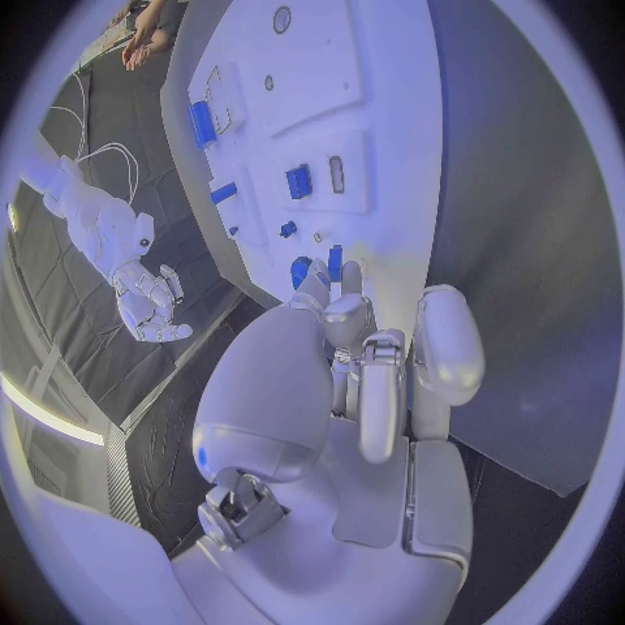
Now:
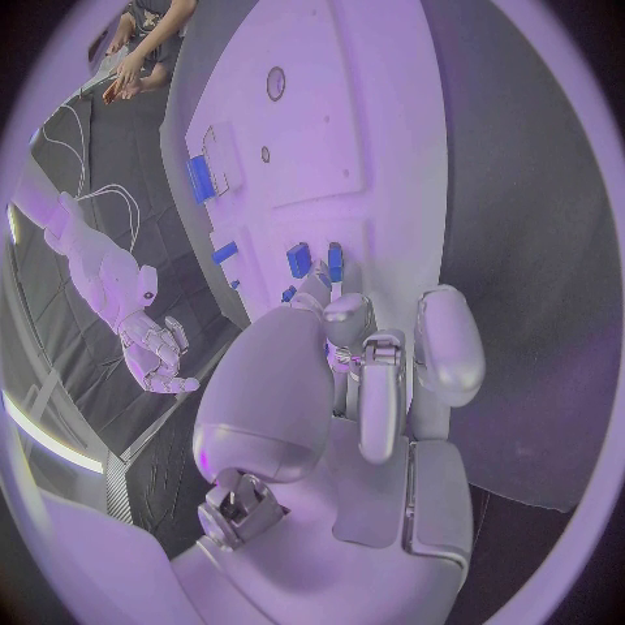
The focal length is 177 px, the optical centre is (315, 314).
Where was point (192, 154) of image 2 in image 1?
[194, 101]
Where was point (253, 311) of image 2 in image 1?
[251, 262]
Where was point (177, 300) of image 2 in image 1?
[176, 265]
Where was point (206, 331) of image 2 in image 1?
[205, 297]
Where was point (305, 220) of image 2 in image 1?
[305, 141]
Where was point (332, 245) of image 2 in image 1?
[332, 159]
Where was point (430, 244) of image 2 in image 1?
[429, 149]
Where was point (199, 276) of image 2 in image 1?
[199, 241]
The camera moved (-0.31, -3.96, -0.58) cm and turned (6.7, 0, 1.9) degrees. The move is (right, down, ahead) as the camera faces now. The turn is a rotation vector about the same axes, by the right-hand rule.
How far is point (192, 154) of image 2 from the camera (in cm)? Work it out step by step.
Match in image 1: (194, 101)
Lens distortion: too large to triangulate
Depth by eye ≈ 23.2 cm
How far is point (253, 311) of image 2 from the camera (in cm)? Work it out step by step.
Match in image 1: (251, 262)
Lens distortion: too large to triangulate
Depth by eye ≈ 39.5 cm
